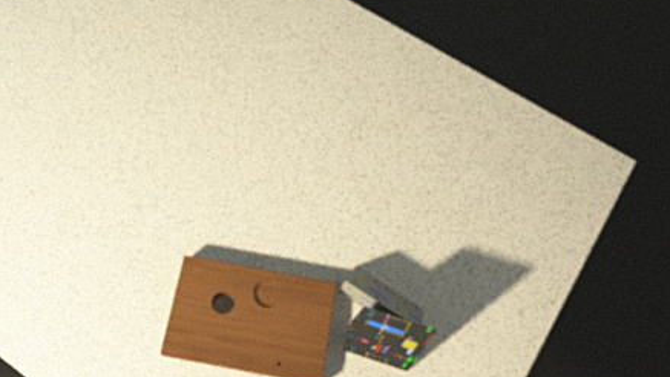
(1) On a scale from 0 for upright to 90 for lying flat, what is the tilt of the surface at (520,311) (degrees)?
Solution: 90 degrees.
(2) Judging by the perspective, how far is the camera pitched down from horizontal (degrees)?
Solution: 67 degrees.
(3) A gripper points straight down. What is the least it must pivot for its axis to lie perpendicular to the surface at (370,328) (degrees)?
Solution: 71 degrees.
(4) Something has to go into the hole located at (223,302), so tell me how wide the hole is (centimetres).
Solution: 2.7 cm.
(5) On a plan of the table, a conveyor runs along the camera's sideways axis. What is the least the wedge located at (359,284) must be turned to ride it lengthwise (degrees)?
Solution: 32 degrees.
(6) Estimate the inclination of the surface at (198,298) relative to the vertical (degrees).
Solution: 90 degrees.
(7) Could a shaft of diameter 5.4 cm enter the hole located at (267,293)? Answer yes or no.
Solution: No.
